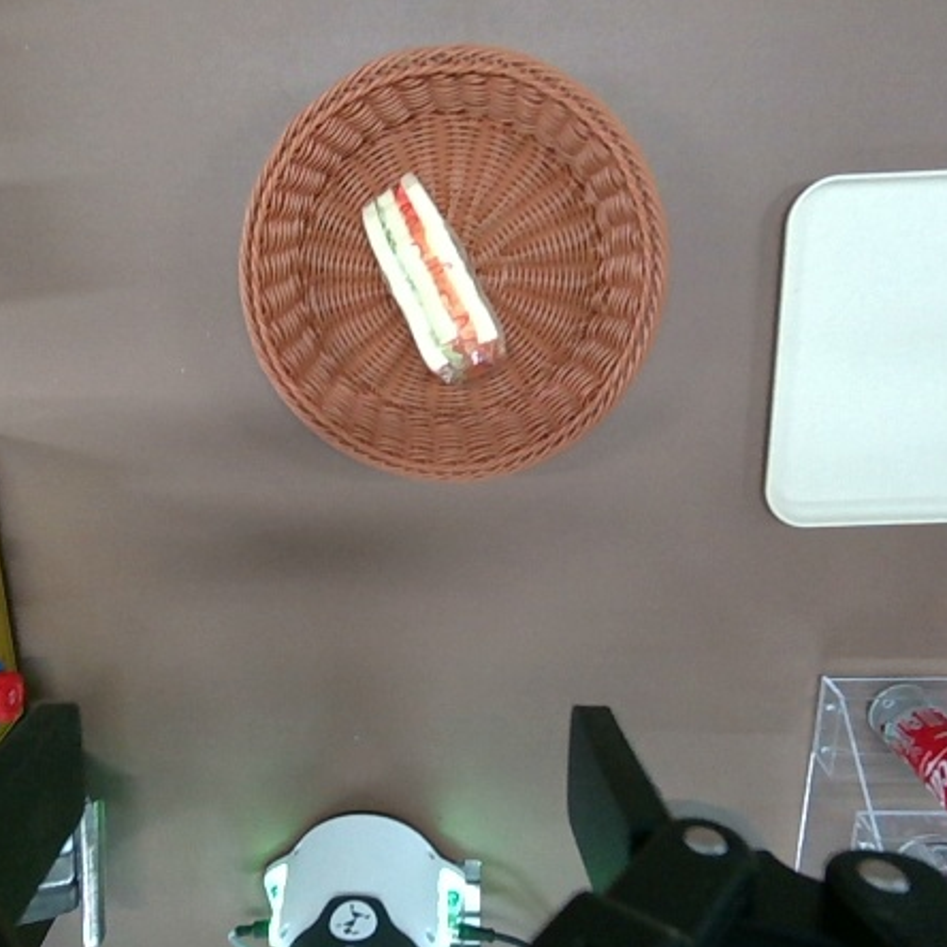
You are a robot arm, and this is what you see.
Imagine someone sliding the basket located at column 542, row 184 over to the tray located at column 922, row 397. Right or left, in the image?
Answer: right
Tell me if the basket located at column 542, row 184 is up or down from the tray located at column 922, row 397 in this photo.
Answer: up
For grasp planning: is the width of the basket located at column 542, row 184 less than 0.14 meters? Answer yes or no.
Answer: no
